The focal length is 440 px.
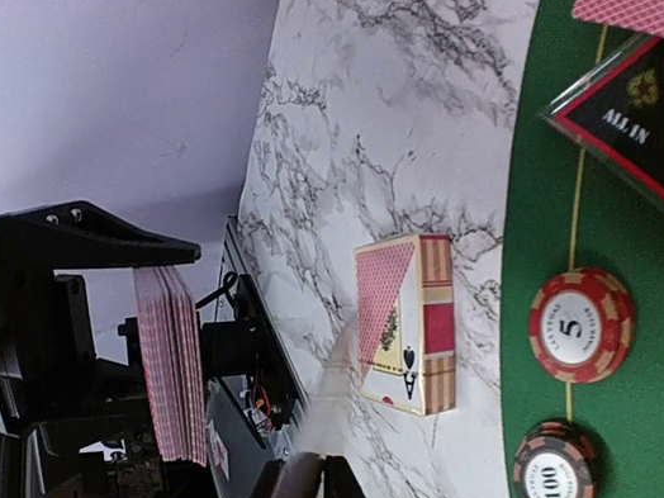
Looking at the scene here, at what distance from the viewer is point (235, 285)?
1.816ft

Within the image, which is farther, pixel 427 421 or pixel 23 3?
pixel 23 3

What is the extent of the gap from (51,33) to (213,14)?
196 mm

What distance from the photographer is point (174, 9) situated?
43.6 centimetres

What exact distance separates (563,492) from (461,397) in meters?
0.08

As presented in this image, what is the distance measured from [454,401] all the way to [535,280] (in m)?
0.08

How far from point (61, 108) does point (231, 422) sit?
51.8cm

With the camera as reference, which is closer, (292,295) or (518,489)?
(518,489)

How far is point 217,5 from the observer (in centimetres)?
45.5

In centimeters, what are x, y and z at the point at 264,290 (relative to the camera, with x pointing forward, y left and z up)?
(48.5, 7.6, -4.7)

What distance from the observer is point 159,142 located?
523mm

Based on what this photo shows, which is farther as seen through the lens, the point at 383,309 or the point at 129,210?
the point at 129,210

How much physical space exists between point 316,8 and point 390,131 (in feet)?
0.59

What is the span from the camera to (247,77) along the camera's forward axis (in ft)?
1.72

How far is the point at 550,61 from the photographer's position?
154 millimetres

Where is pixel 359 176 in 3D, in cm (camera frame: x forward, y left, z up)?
(29.8, -1.9, 5.0)

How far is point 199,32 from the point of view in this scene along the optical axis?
0.47 meters

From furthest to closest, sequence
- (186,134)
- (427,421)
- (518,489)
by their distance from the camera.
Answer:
(186,134) > (427,421) > (518,489)

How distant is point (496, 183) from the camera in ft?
0.62

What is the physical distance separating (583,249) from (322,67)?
271 mm

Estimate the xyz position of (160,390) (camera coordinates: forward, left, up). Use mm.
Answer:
(155, 66, -55)

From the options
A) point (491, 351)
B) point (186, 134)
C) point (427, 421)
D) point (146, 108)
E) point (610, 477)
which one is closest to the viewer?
point (610, 477)

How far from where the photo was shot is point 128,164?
0.52m
